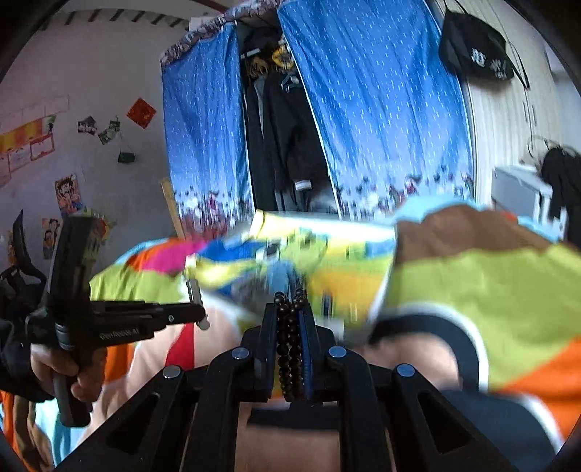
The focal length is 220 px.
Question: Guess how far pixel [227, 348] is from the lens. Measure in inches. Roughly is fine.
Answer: 12

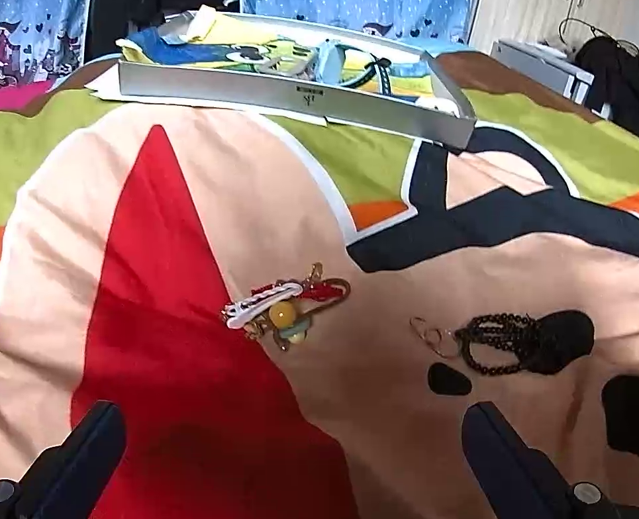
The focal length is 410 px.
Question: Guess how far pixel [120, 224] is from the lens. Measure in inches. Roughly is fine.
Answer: 11

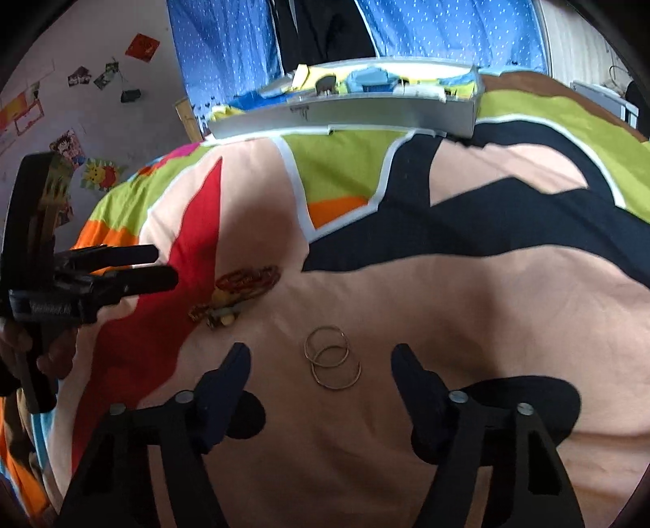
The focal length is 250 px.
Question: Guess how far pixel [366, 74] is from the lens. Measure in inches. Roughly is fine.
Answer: 8

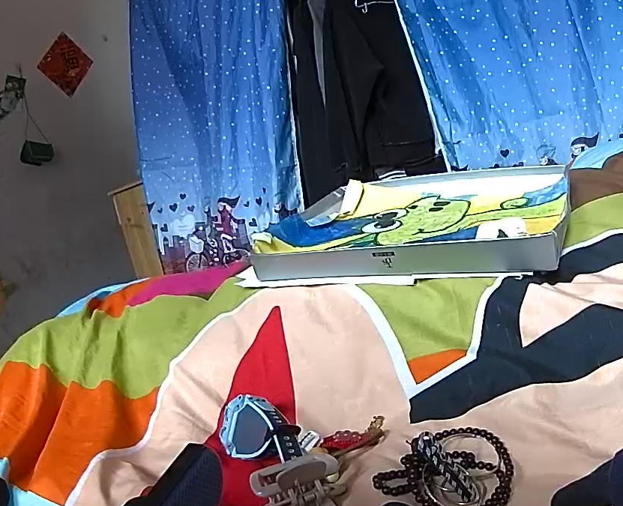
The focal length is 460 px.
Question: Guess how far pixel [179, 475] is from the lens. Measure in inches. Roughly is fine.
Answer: 4

